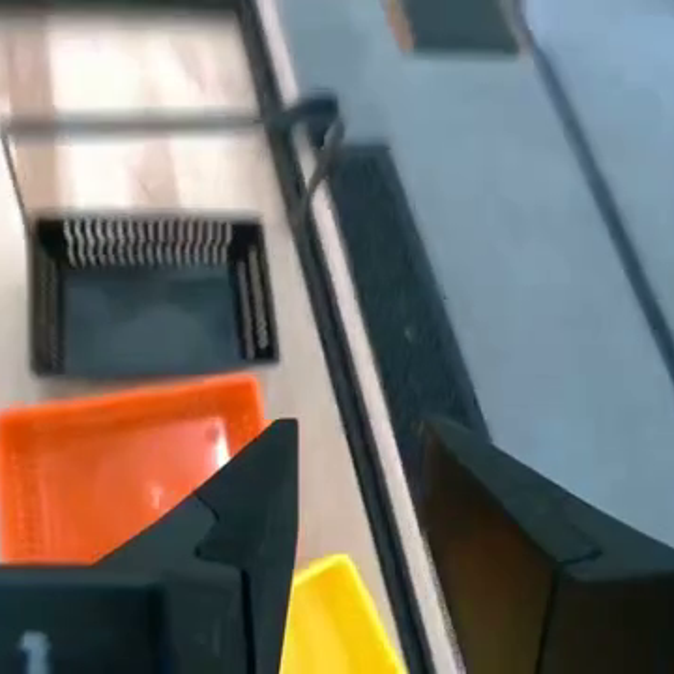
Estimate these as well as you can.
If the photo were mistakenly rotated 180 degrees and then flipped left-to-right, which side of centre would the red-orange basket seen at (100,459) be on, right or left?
Left

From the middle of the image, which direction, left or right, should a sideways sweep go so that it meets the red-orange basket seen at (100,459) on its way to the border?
Left

